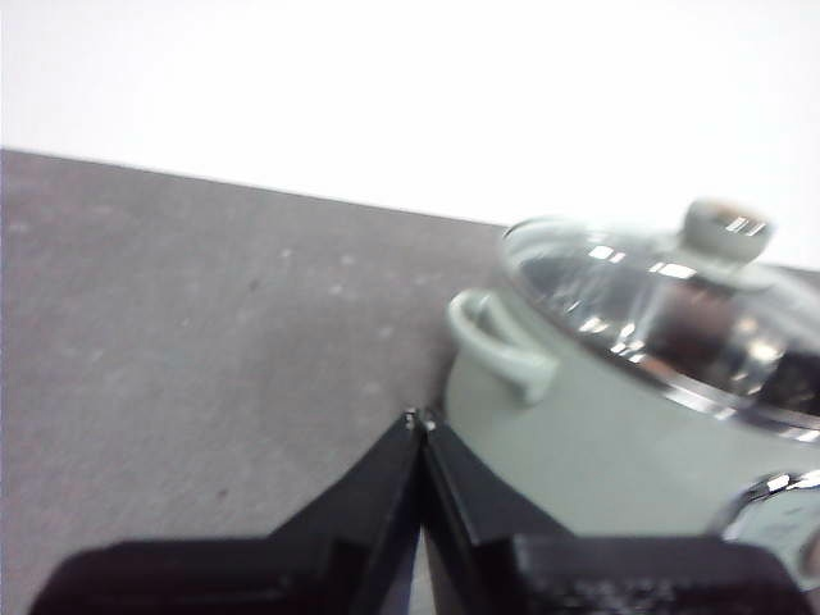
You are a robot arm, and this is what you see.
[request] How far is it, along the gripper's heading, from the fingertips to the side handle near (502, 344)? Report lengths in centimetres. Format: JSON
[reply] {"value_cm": 16.6}
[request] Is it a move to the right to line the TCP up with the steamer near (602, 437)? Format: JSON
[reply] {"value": true}
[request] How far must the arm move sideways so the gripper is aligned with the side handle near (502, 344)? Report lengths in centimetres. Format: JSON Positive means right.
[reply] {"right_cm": 4.4}
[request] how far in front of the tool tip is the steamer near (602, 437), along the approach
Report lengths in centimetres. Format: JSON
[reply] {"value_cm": 11.8}
